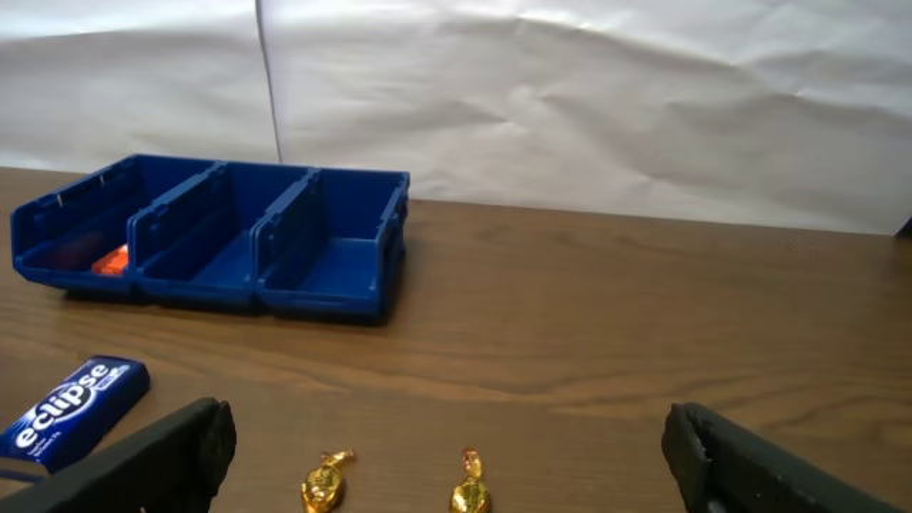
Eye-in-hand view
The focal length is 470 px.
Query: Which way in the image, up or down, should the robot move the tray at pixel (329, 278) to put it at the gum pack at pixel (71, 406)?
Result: down
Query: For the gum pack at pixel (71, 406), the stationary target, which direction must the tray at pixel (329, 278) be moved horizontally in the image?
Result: left
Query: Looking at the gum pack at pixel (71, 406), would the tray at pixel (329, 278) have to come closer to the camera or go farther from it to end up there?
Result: closer
